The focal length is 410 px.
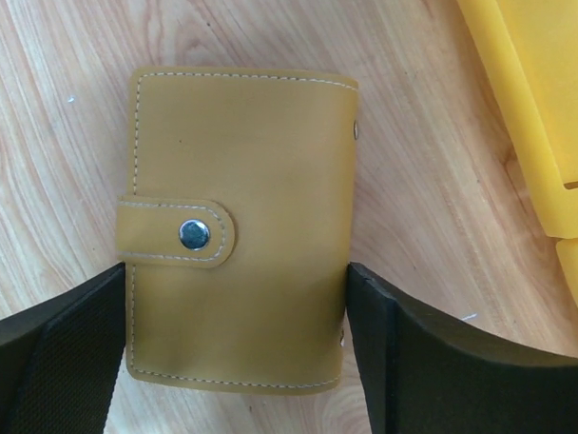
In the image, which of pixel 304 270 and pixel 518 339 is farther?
pixel 518 339

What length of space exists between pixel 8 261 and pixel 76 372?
81 mm

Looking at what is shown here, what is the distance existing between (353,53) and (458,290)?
0.10 m

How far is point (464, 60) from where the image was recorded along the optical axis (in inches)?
5.99

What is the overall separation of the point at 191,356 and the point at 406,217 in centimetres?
9.1

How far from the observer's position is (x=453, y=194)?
0.511 feet

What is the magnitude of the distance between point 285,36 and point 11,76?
101mm

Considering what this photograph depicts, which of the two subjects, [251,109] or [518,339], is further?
[518,339]

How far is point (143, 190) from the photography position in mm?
125

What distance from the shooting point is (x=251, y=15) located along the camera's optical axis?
0.478 feet

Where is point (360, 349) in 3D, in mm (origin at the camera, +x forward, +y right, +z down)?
(125, 21, 40)

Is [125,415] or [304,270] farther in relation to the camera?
[125,415]

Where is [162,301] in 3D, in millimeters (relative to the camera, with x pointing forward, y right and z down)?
(127, -41, 27)

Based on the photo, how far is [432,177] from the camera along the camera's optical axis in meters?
0.15

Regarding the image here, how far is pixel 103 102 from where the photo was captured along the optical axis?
0.474 feet

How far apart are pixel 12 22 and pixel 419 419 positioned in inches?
6.97

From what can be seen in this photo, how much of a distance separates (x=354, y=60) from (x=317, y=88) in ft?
0.11

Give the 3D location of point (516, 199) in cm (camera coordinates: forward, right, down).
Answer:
(15.7, 8.4, -0.6)

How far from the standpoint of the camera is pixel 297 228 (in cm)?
12.7

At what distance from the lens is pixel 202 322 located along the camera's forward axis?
5.03 inches

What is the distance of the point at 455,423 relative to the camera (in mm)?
67
